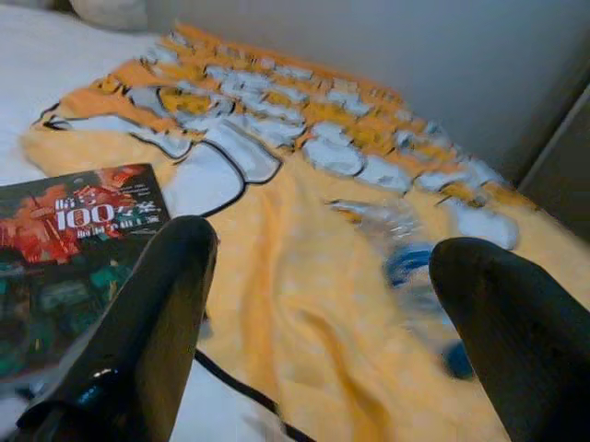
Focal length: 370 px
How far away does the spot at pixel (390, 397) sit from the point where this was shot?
23.9 cm

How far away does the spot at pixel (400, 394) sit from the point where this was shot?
24.3 cm

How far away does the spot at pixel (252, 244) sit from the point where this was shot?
31.5 cm

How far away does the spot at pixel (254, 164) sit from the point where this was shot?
39.0 cm

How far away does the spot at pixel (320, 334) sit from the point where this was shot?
26.4 cm

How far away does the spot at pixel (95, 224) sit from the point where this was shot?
30.5 cm

